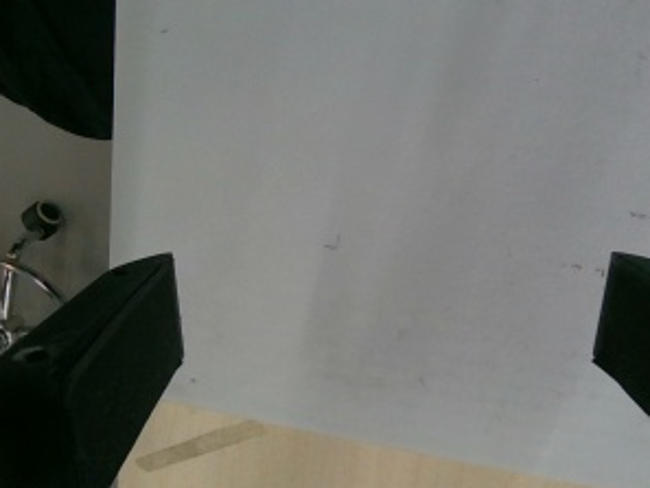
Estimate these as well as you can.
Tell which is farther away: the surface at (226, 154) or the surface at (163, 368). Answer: The surface at (226, 154)
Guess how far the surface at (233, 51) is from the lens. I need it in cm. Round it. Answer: About 19 cm
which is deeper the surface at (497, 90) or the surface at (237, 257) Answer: The surface at (237, 257)
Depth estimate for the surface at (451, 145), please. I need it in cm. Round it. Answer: About 19 cm
